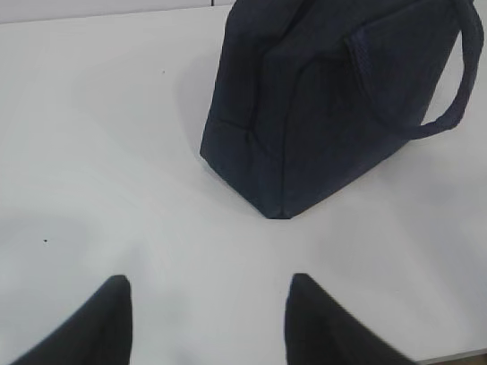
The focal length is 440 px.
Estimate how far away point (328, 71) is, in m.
0.34
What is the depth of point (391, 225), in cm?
44.4
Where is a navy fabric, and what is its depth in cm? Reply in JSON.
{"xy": [328, 74], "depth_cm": 34.0}
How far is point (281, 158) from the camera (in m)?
0.40
